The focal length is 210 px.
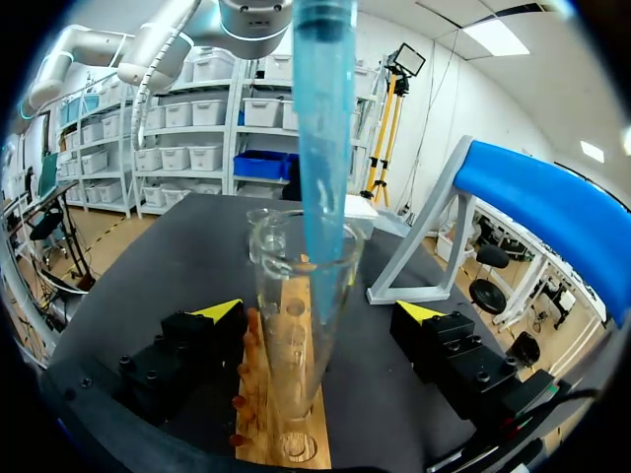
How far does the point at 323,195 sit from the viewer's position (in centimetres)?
7.0

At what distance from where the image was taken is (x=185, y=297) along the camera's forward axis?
0.804 ft

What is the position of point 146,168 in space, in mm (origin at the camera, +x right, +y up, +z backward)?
(-1732, 613, -1470)

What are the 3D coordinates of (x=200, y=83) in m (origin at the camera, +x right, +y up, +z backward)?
(-1.004, 1.239, -1.206)

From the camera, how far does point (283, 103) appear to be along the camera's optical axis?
1.36 metres

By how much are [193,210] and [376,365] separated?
537mm

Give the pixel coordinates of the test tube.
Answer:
[297,345]

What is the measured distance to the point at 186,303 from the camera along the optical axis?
0.24 meters

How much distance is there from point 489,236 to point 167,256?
10.863 feet

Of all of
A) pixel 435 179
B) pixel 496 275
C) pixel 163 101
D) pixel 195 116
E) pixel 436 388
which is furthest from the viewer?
pixel 435 179

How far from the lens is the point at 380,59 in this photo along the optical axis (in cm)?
165.0

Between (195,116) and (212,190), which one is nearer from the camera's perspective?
(195,116)

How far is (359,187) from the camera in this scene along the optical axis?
1.87m

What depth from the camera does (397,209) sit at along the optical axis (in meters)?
2.53

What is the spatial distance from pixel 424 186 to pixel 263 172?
199.1cm

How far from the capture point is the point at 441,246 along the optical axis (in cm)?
200.1

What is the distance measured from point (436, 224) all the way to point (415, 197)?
0.51m
